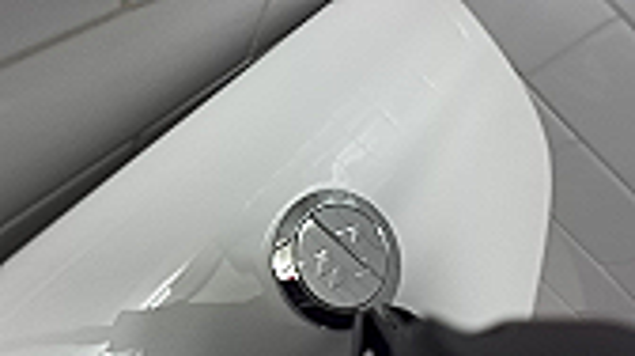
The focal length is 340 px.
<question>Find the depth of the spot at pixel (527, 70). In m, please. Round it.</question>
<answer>0.29</answer>
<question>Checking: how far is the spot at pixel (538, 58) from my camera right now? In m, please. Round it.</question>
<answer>0.28</answer>
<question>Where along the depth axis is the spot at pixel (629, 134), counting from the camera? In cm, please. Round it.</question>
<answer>28</answer>
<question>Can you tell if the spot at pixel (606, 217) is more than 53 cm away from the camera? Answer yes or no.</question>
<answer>no</answer>
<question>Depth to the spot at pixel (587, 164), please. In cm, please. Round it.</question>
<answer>32</answer>
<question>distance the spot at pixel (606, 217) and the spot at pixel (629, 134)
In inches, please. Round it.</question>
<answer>4</answer>
